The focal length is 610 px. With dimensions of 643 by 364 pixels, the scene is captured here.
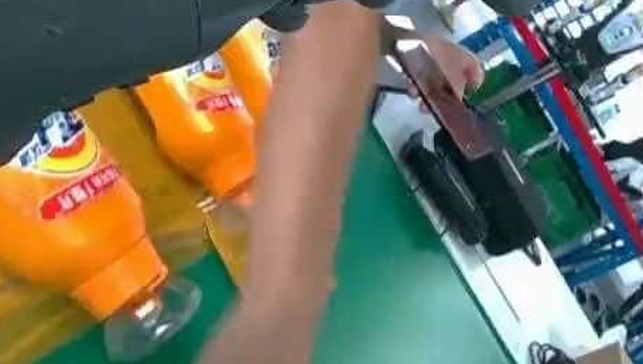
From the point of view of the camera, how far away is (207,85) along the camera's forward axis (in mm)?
500

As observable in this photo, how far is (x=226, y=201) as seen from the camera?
20.73 inches

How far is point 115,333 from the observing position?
1.236 ft

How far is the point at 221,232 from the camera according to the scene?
522 mm

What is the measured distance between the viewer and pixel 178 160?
496 millimetres

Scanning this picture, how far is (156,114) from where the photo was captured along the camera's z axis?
49.1 cm

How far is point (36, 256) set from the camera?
1.124 feet
